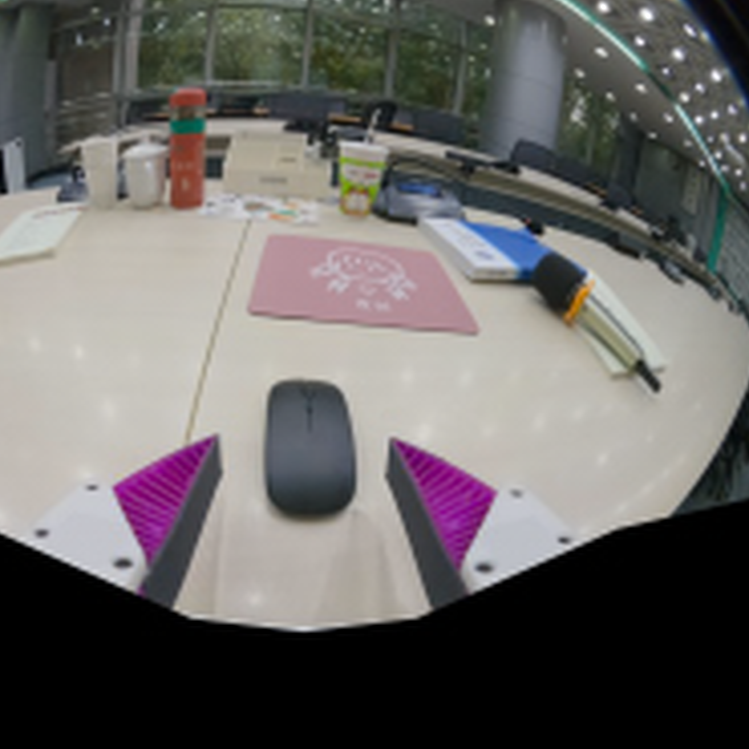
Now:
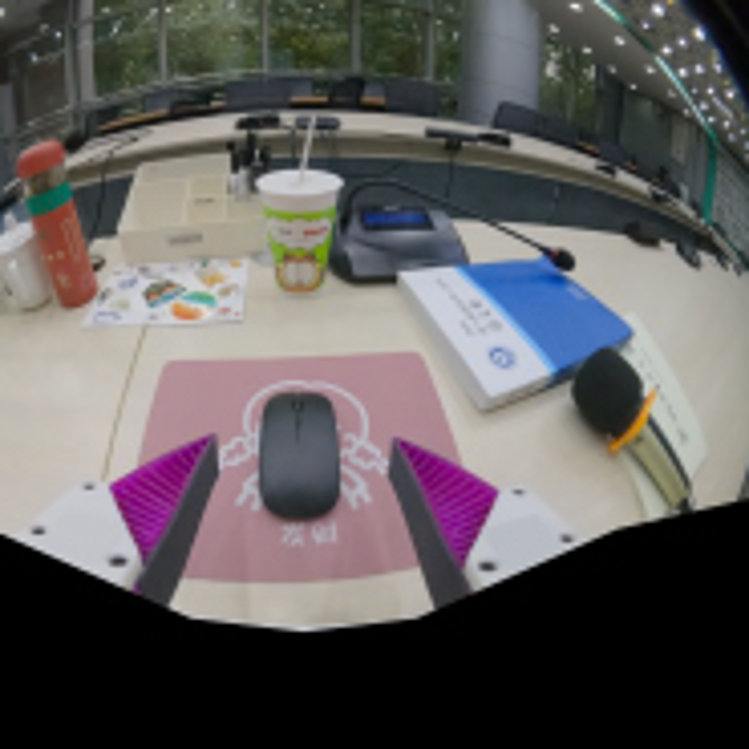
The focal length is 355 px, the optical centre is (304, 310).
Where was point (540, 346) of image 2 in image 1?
[511, 257]
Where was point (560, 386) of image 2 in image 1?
[526, 284]
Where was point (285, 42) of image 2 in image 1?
[321, 62]
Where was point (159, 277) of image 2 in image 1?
[253, 200]
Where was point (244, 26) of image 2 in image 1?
[284, 40]
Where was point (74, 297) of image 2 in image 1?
[189, 200]
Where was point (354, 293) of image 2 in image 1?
[388, 225]
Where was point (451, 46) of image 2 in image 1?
[481, 83]
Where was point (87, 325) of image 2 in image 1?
[200, 216]
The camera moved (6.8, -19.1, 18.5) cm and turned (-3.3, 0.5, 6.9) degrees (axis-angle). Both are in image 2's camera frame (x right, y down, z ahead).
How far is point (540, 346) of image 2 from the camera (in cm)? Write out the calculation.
In image 1: (511, 257)
Lens distortion: too large to triangulate
Depth: about 31.1 cm
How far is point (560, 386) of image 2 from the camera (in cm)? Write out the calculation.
In image 1: (526, 284)
Lens distortion: too large to triangulate
Depth: about 29.9 cm
